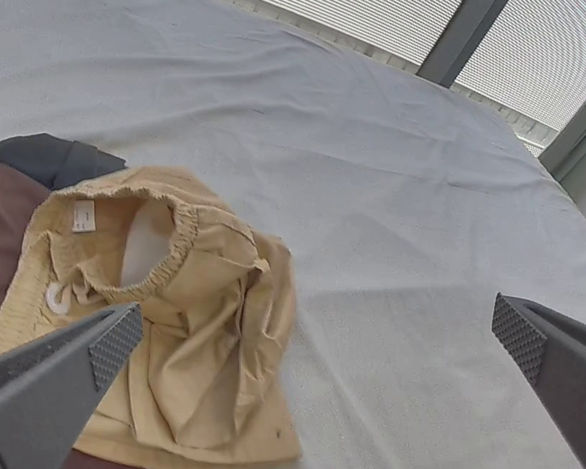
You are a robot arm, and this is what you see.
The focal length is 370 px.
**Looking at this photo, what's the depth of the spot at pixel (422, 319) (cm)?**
53.9 centimetres from the camera.

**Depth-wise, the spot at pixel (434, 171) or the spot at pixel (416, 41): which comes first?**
Going with the spot at pixel (434, 171).

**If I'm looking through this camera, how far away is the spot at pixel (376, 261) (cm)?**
I'd say 57.4 centimetres.

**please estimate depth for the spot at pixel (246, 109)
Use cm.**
Roughly 66.8 centimetres from the viewpoint.

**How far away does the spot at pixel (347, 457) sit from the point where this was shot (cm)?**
Depth: 37.8 centimetres.

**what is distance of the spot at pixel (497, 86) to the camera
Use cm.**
Roughly 148.4 centimetres.

